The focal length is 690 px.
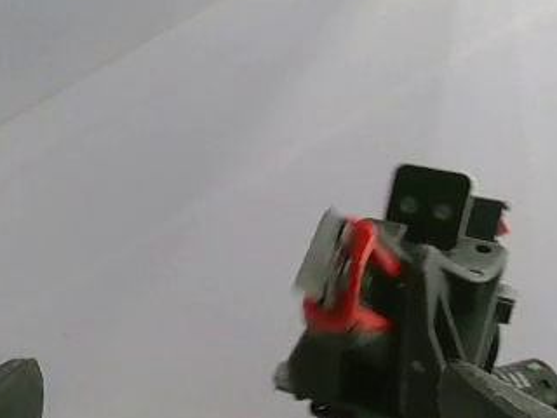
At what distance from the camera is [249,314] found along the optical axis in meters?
0.804

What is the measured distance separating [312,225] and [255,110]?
6.72 inches

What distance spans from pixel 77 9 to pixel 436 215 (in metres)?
0.622

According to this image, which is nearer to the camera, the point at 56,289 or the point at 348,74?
the point at 56,289

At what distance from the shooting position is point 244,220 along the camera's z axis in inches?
33.24

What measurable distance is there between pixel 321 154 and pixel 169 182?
0.193 m

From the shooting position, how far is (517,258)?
2.598 ft

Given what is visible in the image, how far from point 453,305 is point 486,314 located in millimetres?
19

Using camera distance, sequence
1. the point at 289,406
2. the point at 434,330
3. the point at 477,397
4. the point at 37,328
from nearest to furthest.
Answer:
1. the point at 477,397
2. the point at 434,330
3. the point at 289,406
4. the point at 37,328

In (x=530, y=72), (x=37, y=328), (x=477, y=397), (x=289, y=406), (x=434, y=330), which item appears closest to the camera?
(x=477, y=397)

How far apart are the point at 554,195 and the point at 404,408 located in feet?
2.114

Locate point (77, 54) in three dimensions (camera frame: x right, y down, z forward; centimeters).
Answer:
(-25.9, -19.7, 89.6)

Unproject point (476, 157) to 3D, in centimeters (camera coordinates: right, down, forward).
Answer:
(23.6, -6.0, 84.2)

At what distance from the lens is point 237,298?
81.2 centimetres

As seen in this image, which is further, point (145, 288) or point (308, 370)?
point (145, 288)

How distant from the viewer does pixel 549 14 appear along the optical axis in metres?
0.899

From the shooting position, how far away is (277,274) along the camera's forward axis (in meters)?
0.818

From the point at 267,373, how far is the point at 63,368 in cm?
24.8

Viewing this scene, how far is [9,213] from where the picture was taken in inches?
34.44

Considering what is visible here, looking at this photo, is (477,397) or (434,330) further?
(434,330)

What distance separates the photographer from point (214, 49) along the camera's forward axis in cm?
92.5

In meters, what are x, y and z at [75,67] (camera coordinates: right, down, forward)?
(-0.266, -0.185, 0.912)

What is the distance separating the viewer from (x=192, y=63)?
0.922 meters
